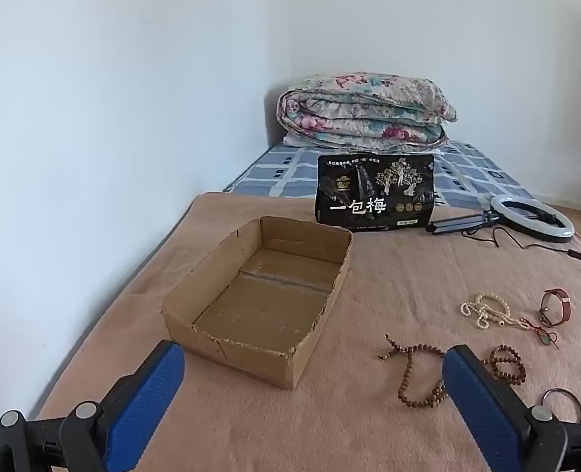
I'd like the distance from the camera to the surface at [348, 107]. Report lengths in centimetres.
It's about 118.2 centimetres away.

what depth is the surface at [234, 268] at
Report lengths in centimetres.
47.4 centimetres from the camera.

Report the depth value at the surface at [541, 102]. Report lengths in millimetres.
The surface at [541, 102] sits about 1300 millimetres away.

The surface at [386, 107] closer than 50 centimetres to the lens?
No

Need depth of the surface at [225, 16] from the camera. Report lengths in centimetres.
I'd say 73.3 centimetres.

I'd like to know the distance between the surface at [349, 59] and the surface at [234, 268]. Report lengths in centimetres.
Just about 147.3 centimetres.

